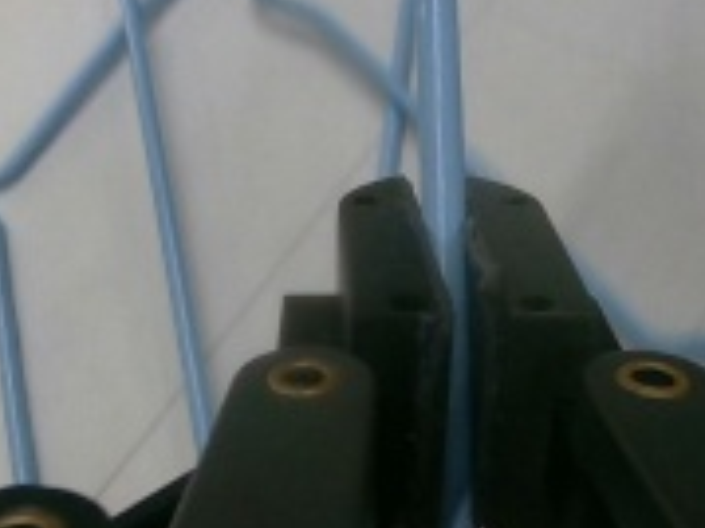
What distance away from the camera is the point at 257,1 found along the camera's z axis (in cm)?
24.8

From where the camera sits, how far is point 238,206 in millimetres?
215

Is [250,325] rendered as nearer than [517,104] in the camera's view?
Yes

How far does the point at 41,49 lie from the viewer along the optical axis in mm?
243

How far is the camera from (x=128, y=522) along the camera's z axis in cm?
6.8

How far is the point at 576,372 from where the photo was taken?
0.09m

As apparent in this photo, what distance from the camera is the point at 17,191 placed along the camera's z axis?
220 mm

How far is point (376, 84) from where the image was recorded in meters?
0.23

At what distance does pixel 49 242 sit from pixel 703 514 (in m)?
0.18

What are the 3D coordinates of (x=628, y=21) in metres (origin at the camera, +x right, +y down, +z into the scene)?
(0.076, -0.067, 0.239)

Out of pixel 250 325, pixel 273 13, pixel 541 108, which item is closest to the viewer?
pixel 250 325

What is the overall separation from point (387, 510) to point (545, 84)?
0.541 ft

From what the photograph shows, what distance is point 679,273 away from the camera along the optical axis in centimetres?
20.0

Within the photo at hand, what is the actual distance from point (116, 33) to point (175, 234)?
0.07 m

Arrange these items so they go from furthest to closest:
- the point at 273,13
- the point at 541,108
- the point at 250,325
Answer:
the point at 273,13 → the point at 541,108 → the point at 250,325

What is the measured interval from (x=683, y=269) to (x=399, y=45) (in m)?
0.10

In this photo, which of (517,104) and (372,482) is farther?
(517,104)

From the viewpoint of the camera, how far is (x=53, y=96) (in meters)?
0.23

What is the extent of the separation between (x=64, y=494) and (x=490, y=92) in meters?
0.18

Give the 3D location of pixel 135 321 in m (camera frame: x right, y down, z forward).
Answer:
(-0.051, 0.014, 0.201)

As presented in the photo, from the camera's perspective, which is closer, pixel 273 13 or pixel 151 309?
pixel 151 309

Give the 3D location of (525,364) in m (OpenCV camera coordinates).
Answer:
(0.018, 0.010, 0.086)
